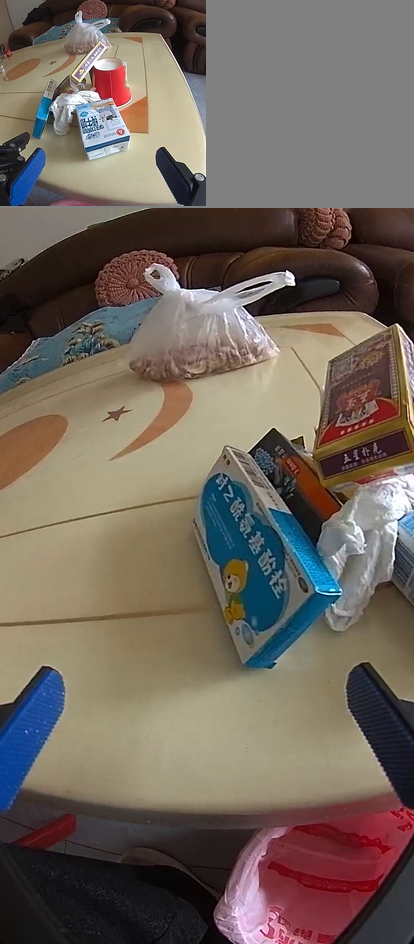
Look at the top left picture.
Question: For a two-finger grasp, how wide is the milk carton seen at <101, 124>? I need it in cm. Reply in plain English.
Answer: The span of the milk carton seen at <101, 124> from edge to edge is 6.4 cm.

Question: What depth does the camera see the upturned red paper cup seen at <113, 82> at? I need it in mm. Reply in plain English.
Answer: The camera is separated from the upturned red paper cup seen at <113, 82> by 232 mm.

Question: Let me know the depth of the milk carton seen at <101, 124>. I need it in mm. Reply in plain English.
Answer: From where the picture was taken, the milk carton seen at <101, 124> is about 195 mm away.

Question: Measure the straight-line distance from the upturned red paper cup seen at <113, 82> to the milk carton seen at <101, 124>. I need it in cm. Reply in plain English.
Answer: Straight-line distance, the upturned red paper cup seen at <113, 82> to the milk carton seen at <101, 124>: 8.1 cm.

